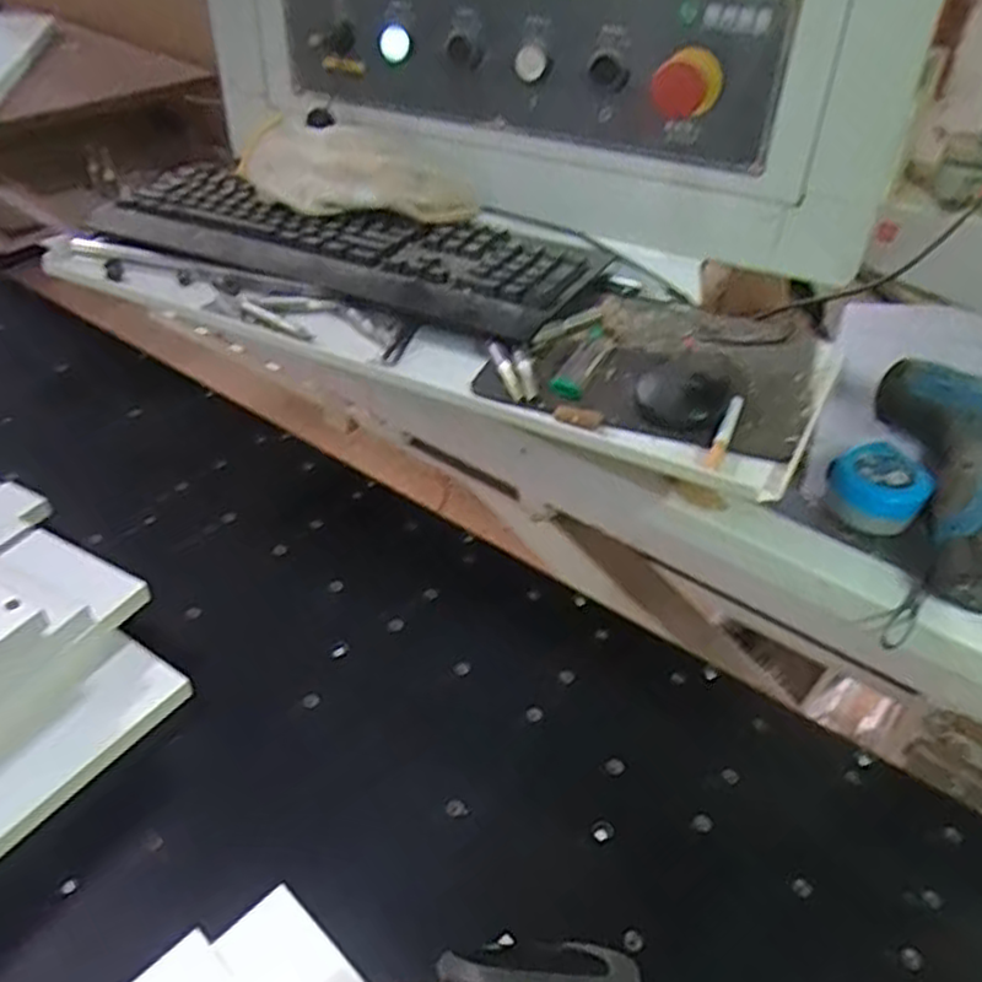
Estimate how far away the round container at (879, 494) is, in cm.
60.8
